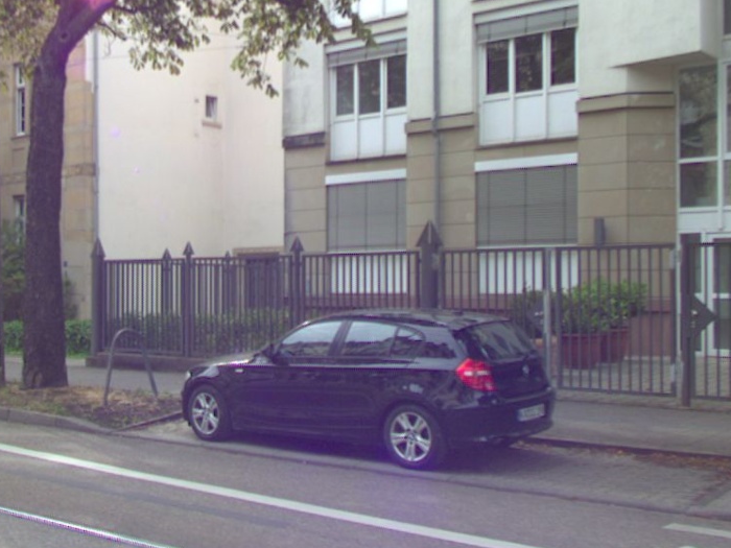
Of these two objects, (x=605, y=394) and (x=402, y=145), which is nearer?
(x=605, y=394)

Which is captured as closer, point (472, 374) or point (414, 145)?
point (472, 374)

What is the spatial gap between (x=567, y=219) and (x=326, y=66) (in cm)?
680

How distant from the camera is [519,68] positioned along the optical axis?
2670 centimetres

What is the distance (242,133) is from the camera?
33.2m

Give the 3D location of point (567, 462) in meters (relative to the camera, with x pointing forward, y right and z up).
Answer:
(10.52, 1.90, -1.77)

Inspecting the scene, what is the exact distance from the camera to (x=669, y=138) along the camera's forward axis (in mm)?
20085

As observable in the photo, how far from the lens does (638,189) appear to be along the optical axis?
2001 cm

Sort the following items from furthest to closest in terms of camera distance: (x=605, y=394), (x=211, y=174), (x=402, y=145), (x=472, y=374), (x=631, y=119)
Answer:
(x=211, y=174), (x=402, y=145), (x=631, y=119), (x=605, y=394), (x=472, y=374)

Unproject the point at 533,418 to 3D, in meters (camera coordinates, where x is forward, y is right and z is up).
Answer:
(9.80, 1.47, -1.26)

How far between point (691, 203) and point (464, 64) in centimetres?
508

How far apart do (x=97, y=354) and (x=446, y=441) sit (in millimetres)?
11556

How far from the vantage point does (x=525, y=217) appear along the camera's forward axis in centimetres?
2118

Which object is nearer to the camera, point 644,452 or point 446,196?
point 644,452

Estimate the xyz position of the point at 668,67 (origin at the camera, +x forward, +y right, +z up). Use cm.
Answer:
(2002, 536, 364)

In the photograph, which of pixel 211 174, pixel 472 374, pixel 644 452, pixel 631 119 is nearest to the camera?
pixel 472 374

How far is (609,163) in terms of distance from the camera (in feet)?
66.2

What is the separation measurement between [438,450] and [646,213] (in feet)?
38.1

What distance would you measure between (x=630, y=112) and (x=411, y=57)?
4.82m

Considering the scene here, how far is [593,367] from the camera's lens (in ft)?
46.4

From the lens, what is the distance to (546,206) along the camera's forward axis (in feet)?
68.7

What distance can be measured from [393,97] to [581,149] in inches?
230

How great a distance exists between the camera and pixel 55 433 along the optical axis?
12.5 meters
